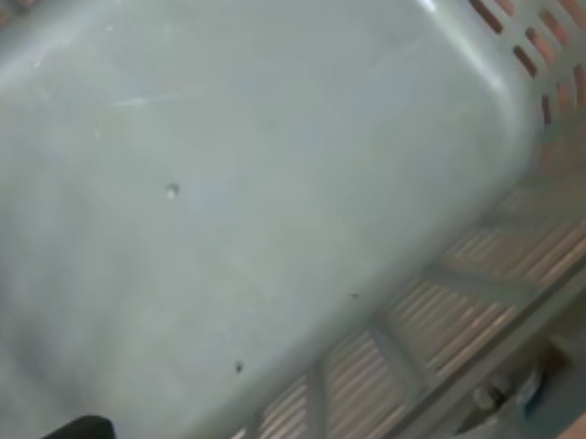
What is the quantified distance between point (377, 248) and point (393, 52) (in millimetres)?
111

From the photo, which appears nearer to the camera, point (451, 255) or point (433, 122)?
point (451, 255)

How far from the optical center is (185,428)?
412 millimetres

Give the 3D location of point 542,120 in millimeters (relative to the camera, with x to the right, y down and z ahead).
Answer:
(140, -56, 409)

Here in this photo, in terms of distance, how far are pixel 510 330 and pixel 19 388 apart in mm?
316

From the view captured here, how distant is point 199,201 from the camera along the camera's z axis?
423 mm

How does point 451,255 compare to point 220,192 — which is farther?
point 220,192

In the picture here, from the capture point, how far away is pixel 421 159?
41.7cm

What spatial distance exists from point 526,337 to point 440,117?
0.907ft

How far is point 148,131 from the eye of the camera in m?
0.428

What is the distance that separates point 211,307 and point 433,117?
6.20 inches

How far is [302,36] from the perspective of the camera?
42.8cm

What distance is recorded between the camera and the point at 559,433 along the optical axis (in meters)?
0.146

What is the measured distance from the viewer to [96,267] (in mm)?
423

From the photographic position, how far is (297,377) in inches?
15.68

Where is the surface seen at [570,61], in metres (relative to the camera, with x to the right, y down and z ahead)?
(0.142, -0.081, 0.369)

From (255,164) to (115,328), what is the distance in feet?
0.363

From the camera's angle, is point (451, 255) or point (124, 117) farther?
point (124, 117)

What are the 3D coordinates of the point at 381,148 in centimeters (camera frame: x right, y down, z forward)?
(5.0, -3.9, 41.9)

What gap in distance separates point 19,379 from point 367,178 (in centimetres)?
20.5

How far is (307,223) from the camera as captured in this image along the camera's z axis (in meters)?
0.417
